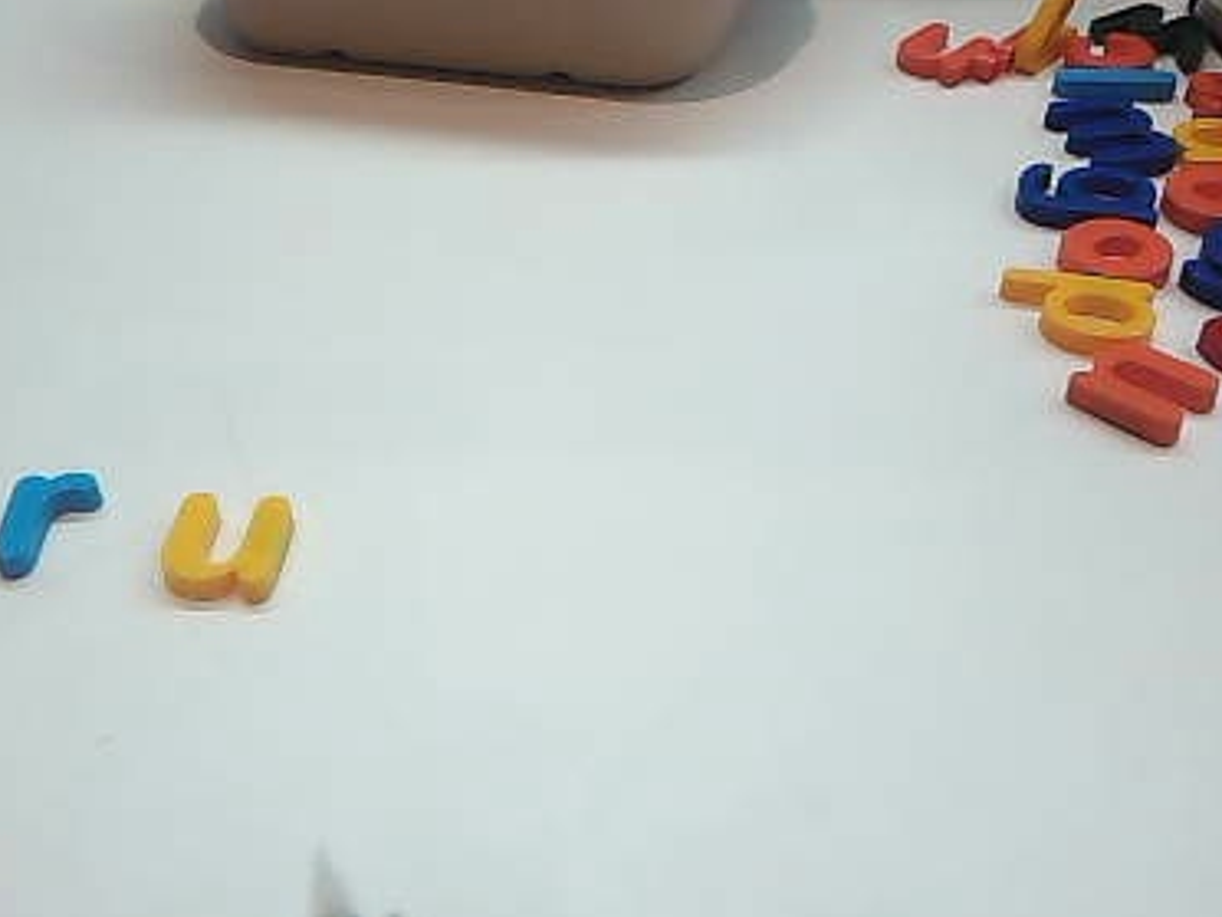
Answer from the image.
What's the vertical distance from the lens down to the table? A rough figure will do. It's 0.20 meters up.
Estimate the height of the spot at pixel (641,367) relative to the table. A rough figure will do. It's 0.00 meters up.
